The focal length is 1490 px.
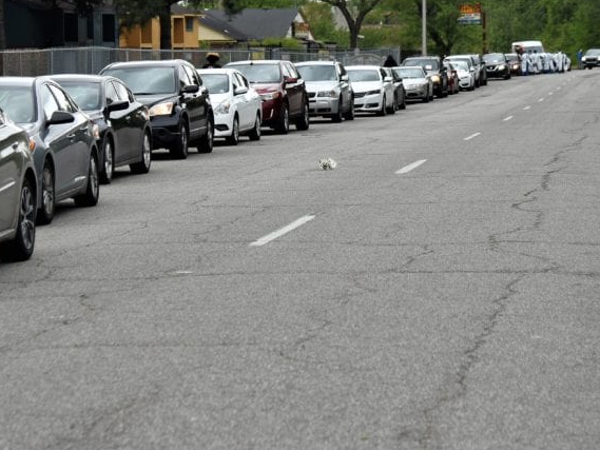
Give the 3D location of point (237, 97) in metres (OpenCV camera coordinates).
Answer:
(-1.23, -2.53, 29.52)

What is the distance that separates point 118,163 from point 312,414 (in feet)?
47.8

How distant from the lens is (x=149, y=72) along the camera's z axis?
82.0 feet

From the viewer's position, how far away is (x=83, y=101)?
19.8 metres

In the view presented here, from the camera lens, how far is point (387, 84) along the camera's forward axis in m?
45.5

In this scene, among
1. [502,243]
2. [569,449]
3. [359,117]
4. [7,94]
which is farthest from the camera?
[359,117]

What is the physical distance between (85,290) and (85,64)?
1140 inches

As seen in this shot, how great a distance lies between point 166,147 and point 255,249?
42.0ft

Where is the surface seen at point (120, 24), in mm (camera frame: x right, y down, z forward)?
(-8032, -8982, 66474)

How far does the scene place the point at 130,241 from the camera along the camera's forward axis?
12939 millimetres

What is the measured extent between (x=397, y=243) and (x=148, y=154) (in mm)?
10055

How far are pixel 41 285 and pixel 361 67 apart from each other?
118ft

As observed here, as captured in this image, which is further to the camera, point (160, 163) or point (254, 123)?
point (254, 123)

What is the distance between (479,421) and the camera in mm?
6114

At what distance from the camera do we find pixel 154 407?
638cm

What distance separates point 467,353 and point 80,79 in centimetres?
1354

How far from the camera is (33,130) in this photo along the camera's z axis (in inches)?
599

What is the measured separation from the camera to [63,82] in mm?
20203

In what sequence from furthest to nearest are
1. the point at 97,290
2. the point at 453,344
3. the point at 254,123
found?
the point at 254,123
the point at 97,290
the point at 453,344

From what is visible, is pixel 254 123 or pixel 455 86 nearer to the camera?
pixel 254 123

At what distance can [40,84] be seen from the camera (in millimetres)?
16362

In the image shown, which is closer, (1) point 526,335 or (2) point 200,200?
(1) point 526,335

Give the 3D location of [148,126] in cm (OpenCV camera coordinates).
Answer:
(-222, -143, 2170)
